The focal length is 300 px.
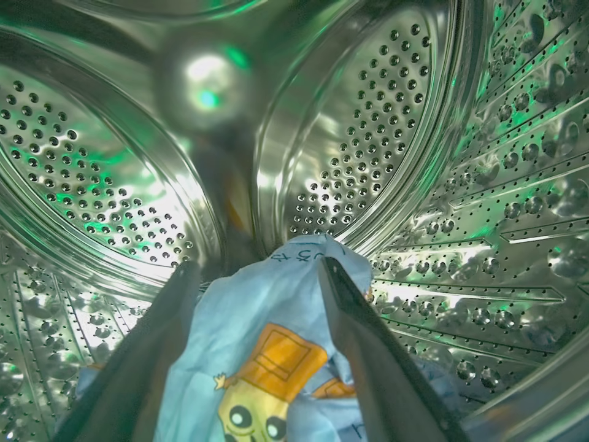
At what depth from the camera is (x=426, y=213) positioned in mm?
359

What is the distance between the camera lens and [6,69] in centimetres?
25.4

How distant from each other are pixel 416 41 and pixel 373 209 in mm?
191

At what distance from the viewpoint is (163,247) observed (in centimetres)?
38.6

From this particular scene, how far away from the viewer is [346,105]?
0.34 m

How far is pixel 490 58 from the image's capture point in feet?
0.96

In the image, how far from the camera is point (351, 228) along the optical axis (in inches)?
16.18

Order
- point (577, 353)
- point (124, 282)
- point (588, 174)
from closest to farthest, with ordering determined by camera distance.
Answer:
point (577, 353) < point (588, 174) < point (124, 282)

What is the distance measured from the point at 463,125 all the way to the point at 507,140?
0.06 m

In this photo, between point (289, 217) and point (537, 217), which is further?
point (289, 217)

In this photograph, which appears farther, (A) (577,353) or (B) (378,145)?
(B) (378,145)

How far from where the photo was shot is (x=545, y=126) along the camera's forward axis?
9.73 inches

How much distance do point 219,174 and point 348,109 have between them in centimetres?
16.2

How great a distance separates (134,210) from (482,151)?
388mm

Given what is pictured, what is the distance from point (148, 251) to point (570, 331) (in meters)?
0.41

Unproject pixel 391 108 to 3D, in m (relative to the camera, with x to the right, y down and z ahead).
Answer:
(0.107, -0.126, 0.346)

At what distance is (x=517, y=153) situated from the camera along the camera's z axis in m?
0.27

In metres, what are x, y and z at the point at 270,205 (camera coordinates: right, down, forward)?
(-0.030, -0.018, 0.366)

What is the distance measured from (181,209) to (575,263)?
14.35 inches

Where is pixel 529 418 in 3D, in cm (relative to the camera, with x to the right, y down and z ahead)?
(9.5, 8.1, 12.9)

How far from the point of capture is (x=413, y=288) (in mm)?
325

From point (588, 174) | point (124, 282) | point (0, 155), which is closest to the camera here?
point (588, 174)

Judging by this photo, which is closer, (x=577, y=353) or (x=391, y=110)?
(x=577, y=353)
